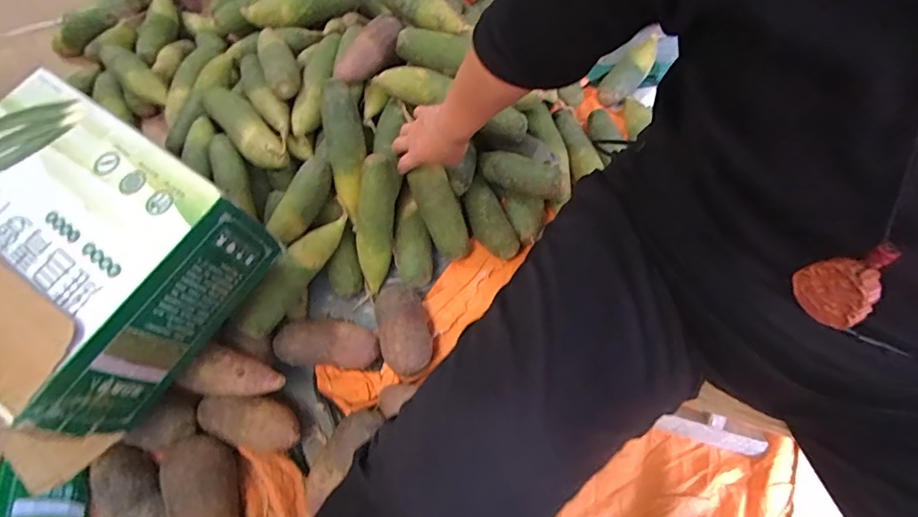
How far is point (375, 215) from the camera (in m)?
0.688
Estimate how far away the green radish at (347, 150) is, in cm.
70.7
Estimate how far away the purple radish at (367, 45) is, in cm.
72.5
